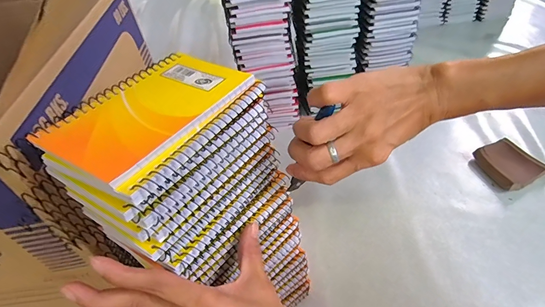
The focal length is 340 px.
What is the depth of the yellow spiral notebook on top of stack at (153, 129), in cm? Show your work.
Endpoints: (70, 170), (244, 72)
Actual size ≈ 14.0 cm
Size in the image = √((244 − 70)² + (170 − 72)²) = 200 px
Distance from the camera = focal length × actual size / size in the image = 340 × 14.0 / 200 = 23.8 cm
